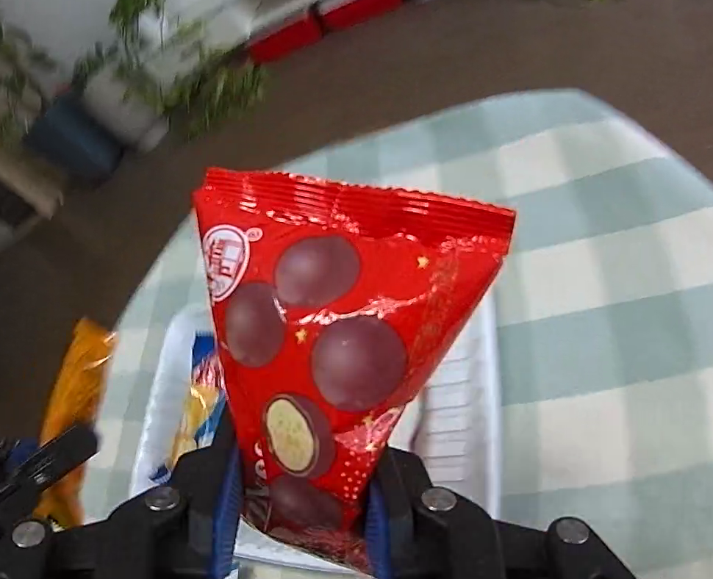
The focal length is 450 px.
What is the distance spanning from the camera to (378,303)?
0.088m

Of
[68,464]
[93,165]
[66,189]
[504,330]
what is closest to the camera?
[68,464]

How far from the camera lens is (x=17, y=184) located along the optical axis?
225.2cm

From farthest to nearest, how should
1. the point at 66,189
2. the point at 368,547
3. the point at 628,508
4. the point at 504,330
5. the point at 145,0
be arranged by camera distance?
the point at 66,189 → the point at 145,0 → the point at 504,330 → the point at 628,508 → the point at 368,547

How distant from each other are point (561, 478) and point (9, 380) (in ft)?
7.711

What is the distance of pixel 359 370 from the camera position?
3.42 inches

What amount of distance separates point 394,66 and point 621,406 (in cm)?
144.4

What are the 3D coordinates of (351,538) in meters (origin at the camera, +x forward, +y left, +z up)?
(0.090, 0.000, -0.056)

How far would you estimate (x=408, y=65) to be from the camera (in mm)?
1373

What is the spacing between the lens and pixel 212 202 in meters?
0.107

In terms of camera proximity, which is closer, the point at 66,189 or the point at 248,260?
the point at 248,260

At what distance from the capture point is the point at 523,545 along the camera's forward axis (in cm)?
7.0

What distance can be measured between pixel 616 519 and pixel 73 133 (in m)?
2.532

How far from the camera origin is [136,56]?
1694 mm

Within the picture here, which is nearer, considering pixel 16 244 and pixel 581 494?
pixel 581 494

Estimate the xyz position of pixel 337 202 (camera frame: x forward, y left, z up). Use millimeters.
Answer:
(96, 4, 19)

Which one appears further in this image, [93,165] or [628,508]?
[93,165]

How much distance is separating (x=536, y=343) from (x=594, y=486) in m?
0.095

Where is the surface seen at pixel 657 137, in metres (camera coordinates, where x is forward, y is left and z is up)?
(0.826, -0.704, 0.345)

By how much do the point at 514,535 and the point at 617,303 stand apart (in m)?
0.223

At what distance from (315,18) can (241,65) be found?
40.1 cm

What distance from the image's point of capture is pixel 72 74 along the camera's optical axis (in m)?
1.813

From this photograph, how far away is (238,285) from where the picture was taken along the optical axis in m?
0.096
